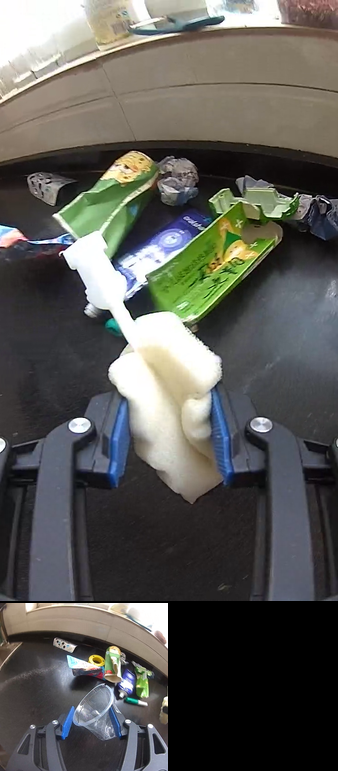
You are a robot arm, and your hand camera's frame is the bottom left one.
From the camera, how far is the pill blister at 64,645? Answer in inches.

It's roughly 11.0 inches from the lens.

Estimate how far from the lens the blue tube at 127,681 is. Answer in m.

The depth is 0.231 meters.

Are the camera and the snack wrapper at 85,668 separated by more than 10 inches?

No.

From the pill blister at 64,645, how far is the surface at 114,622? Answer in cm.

21.4 centimeters

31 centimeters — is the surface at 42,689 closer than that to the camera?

Yes.

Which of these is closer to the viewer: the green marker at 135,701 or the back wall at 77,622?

The green marker, I think.

